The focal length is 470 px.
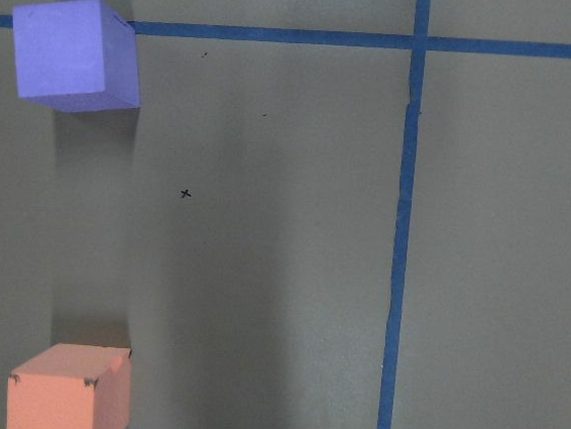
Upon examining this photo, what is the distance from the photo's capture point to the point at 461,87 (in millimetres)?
341

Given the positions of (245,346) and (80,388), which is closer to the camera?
(80,388)

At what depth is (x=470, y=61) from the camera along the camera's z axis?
0.339 metres

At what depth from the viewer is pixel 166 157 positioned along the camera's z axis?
1.172 ft

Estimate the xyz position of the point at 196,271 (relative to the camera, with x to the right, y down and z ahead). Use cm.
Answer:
(-6.9, 4.3, 36.0)

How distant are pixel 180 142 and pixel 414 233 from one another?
0.190 meters

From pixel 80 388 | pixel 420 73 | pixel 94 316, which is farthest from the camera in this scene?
pixel 94 316

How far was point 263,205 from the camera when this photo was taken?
1.162 ft

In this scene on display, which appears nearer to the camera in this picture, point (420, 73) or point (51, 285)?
point (420, 73)

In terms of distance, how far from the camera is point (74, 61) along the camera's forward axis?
297mm

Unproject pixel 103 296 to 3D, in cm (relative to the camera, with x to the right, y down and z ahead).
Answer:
(-14.3, 6.4, 36.6)

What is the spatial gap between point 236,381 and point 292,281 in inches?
3.50

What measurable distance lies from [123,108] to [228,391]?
233mm

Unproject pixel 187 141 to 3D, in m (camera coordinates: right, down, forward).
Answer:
(-0.075, -0.056, 0.355)

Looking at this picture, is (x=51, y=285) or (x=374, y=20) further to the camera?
(x=51, y=285)

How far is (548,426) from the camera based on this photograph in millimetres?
350

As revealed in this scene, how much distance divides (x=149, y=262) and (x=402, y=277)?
0.632ft

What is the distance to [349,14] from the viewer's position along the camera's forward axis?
0.343 m

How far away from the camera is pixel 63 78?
298 millimetres

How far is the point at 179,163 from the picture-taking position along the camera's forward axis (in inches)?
14.04

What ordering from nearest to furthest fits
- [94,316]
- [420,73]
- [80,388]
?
[80,388] → [420,73] → [94,316]

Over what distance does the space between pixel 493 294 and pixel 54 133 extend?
14.01 inches

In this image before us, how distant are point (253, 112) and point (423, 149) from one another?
12.9 centimetres
